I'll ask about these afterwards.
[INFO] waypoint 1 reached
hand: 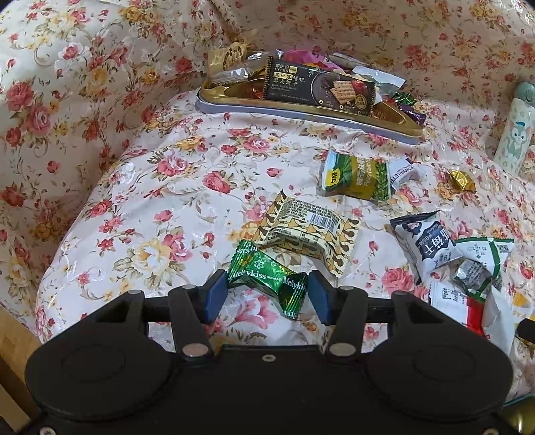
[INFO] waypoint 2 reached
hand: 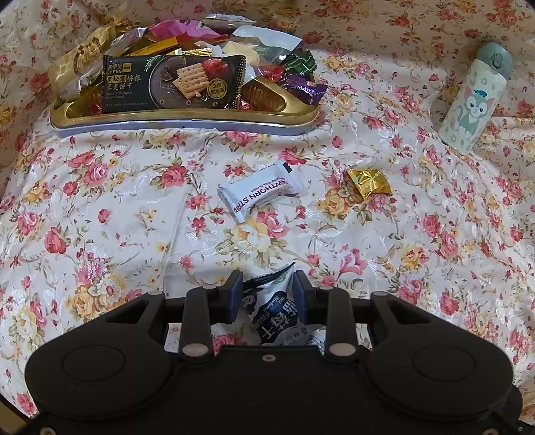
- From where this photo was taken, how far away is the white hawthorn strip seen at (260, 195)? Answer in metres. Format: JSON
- {"value_m": 0.196}
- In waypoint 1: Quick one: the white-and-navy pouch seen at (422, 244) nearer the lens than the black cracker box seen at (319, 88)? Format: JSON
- {"value": true}
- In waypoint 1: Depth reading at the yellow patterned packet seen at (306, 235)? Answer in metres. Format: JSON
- {"value_m": 0.173}
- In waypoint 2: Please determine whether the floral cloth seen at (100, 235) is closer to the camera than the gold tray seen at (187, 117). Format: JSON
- {"value": true}
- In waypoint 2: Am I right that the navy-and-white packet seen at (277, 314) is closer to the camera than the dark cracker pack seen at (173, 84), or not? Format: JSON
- {"value": true}
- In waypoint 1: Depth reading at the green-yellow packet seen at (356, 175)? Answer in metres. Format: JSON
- {"value_m": 0.213}
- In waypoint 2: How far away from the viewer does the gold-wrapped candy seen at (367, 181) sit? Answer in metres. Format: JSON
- {"value_m": 0.223}
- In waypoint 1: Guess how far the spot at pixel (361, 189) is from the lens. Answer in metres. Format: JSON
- {"value_m": 0.218}
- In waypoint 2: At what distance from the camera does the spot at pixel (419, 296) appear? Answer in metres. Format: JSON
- {"value_m": 0.198}
